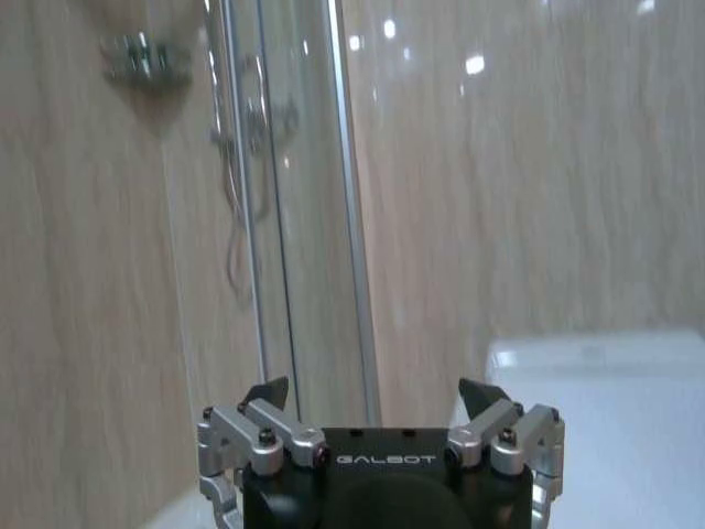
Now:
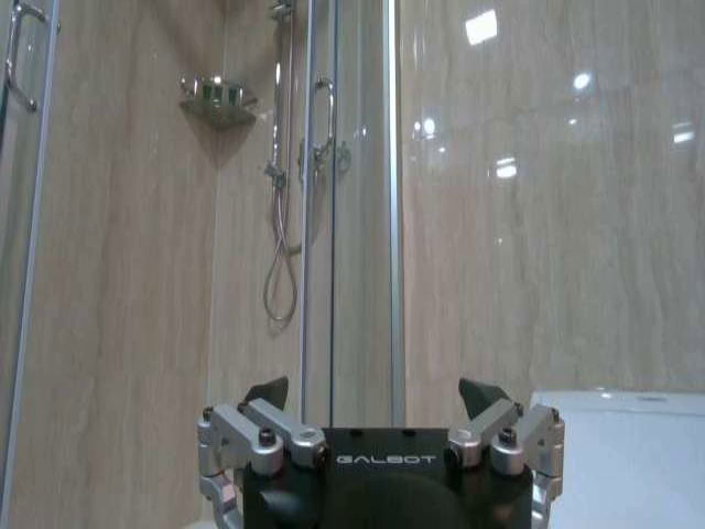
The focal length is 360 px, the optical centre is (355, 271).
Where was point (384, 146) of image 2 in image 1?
[332, 98]
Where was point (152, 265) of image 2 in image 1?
[106, 261]
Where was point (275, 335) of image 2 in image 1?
[245, 306]
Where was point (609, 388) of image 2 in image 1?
[562, 327]
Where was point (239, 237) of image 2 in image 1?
[194, 210]
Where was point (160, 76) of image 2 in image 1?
[72, 47]
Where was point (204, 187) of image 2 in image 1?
[148, 162]
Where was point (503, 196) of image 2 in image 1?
[458, 143]
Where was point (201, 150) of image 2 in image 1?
[137, 122]
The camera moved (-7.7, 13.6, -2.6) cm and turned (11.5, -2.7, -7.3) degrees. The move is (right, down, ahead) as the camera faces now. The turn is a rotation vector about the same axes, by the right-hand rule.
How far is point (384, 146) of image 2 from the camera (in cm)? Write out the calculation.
In image 1: (332, 98)
Lens distortion: small, but non-square pixels can throw off triangulation
Estimated depth ≈ 116.7 cm
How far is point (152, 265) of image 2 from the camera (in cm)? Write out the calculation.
In image 1: (106, 261)
Lens distortion: small
Without the rotation = (106, 261) rotated by (-11.5, 2.7, 7.3) degrees = (128, 303)
Shift in y = 303 - 265 = 38 px
Pixels from centre = 303 - 271 = 32 px
Depth = (focal length × move down - pixels from centre × move ahead) / shift = (360 × 13.6 - 32 × (-2.6)) / 38 = (4896 - (-83.2)) / 38 = 4979.2 / 38 = 131.0 cm
